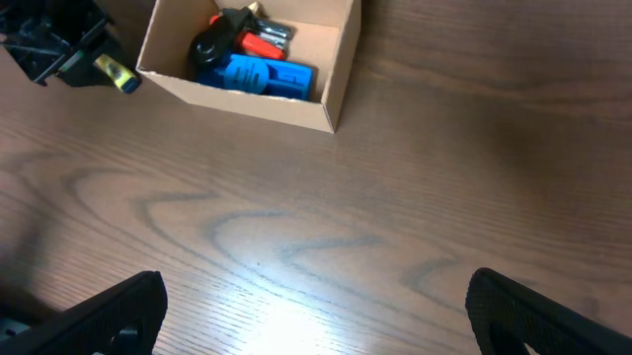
> How far away from the viewer does the surface at (367,172) sit?
363 mm
> What's the range from the camera to the surface at (578,292)?
318 mm
> Find the real distance, not the image one, between the surface at (462,250) and the surface at (578,292).
115 mm
> How far into the scene is the surface at (169,279), counting from the camera?
381 mm
> At what distance from the camera does the surface at (462,250) appear?
339 mm
